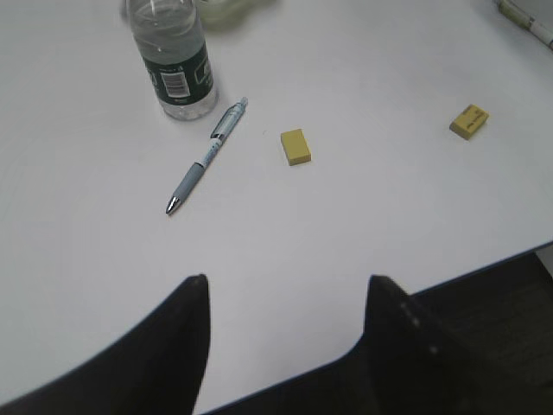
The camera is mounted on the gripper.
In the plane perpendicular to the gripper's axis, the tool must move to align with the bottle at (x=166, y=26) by 9.4 cm to the left and 7.4 cm up.
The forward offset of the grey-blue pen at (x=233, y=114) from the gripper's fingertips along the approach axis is 33.2 cm.
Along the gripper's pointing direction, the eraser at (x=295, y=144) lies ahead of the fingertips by 29.1 cm.
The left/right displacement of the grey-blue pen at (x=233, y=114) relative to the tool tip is 4.8 cm to the left.
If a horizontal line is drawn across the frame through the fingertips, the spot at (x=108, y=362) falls below it.
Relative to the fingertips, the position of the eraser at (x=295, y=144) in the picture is higher.
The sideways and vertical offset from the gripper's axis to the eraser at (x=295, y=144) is 1.4 cm to the right and 2.9 cm down.
